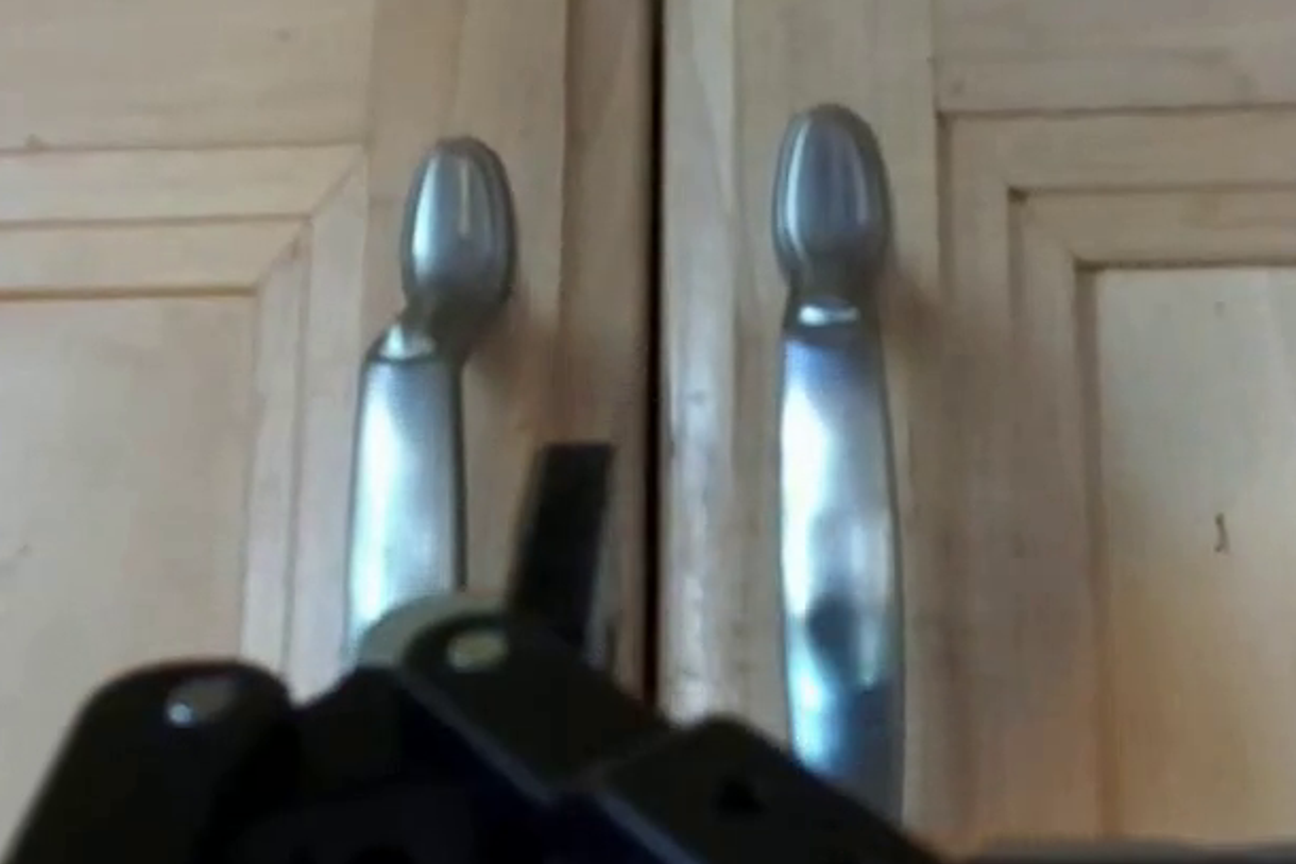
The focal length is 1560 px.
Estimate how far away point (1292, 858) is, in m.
0.097
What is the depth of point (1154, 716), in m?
0.198
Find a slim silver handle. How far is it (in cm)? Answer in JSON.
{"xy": [836, 459], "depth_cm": 18.4}
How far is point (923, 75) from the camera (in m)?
0.214
